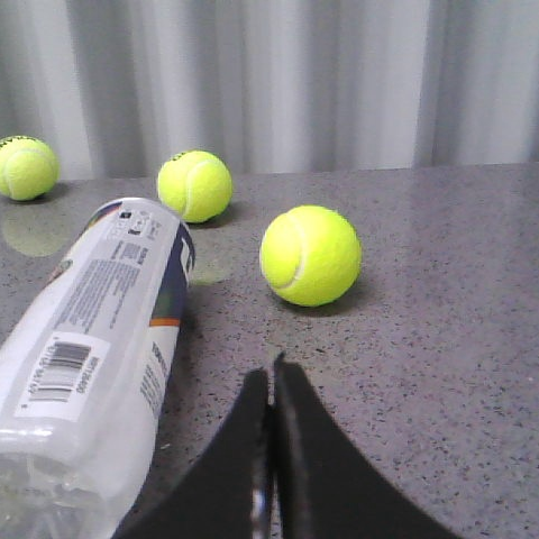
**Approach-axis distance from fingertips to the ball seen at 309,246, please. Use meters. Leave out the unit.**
0.226

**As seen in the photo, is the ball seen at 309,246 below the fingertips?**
no

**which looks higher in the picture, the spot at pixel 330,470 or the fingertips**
the fingertips

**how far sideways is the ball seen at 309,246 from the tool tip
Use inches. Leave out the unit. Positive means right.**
0.9

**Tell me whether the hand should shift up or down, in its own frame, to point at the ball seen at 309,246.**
down

